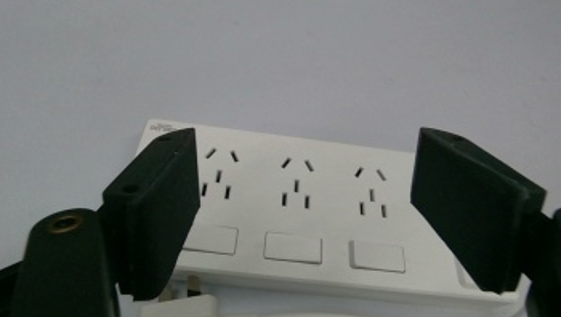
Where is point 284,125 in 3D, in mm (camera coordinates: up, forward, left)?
(24, 249, -3)

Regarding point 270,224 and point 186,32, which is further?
point 186,32

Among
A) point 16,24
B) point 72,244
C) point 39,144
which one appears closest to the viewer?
point 72,244

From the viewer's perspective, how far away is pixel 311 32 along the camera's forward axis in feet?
1.000

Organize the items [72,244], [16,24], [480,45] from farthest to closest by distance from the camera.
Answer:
[480,45]
[16,24]
[72,244]

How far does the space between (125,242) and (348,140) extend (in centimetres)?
19.6

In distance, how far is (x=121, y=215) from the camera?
72mm

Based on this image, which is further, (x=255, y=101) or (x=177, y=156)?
(x=255, y=101)

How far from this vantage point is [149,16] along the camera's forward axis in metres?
0.292

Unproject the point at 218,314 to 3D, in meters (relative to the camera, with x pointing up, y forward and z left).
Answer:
(-0.068, 0.154, 0.027)

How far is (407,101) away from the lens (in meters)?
0.275

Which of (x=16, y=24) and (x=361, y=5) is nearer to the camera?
(x=16, y=24)

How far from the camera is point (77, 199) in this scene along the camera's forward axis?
0.204m

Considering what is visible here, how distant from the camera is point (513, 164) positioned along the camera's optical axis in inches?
10.00

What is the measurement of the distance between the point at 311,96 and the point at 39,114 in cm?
18.8

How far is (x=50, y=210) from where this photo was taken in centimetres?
19.9

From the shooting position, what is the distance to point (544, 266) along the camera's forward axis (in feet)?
0.229

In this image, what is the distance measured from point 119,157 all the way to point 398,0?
0.986 feet

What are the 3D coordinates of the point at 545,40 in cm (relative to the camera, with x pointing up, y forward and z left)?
(11.8, 34.0, -26.6)

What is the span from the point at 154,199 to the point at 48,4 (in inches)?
11.82

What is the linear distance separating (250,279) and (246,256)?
0.011 meters

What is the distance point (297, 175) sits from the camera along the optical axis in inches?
7.92

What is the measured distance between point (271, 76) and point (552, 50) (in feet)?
0.929
